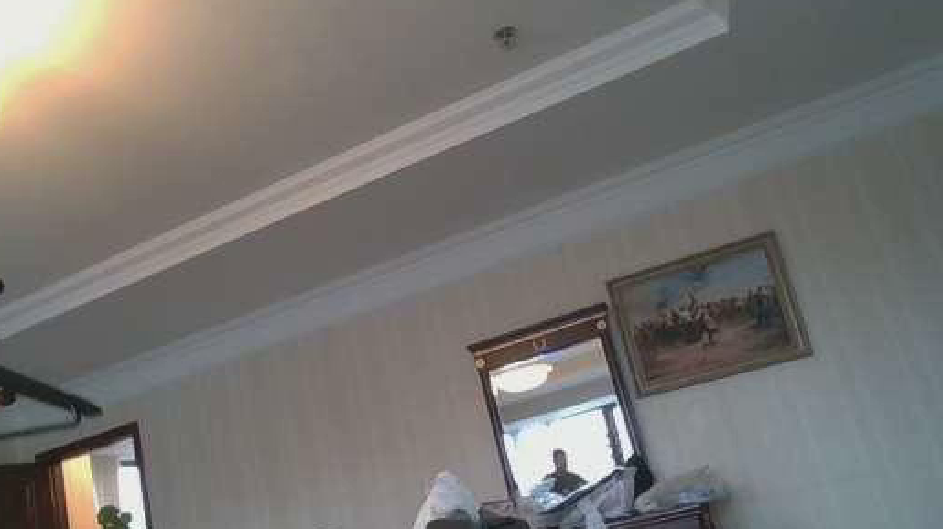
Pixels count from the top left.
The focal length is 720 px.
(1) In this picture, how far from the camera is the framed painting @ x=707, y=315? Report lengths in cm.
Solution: Roughly 345.1 cm.
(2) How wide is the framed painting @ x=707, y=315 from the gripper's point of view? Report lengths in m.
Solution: Looks like 0.792 m.
